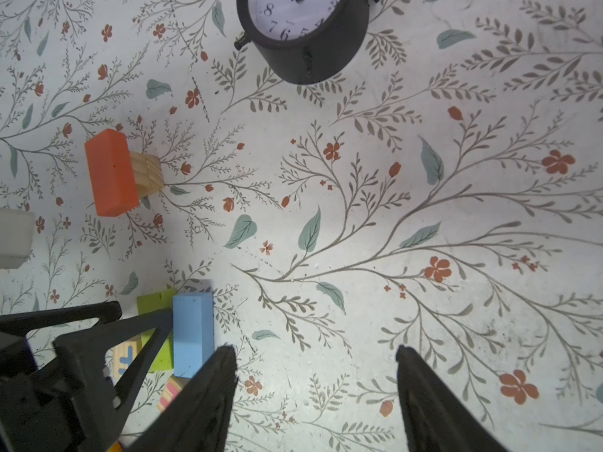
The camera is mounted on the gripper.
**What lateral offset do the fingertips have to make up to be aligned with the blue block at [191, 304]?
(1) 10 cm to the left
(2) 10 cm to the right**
(1) 10 cm to the left

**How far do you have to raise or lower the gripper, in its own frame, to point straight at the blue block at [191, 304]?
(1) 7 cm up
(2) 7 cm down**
(2) 7 cm down

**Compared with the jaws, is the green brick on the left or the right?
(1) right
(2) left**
(2) left

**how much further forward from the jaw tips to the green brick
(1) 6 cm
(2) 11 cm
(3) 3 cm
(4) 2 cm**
(2) 11 cm

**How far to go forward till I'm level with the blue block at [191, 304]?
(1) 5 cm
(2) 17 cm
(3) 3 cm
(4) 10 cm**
(4) 10 cm

